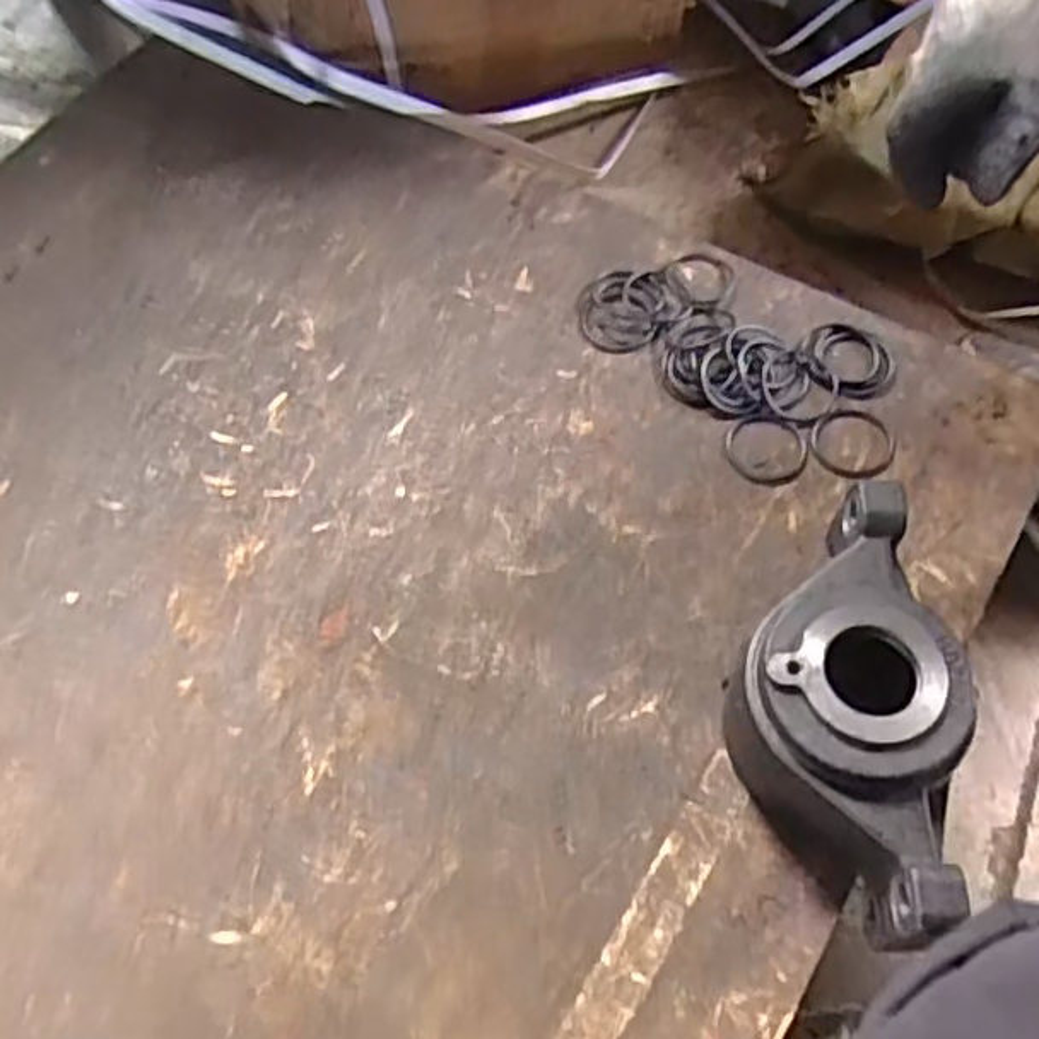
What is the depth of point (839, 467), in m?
0.65
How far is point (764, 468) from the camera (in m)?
0.65
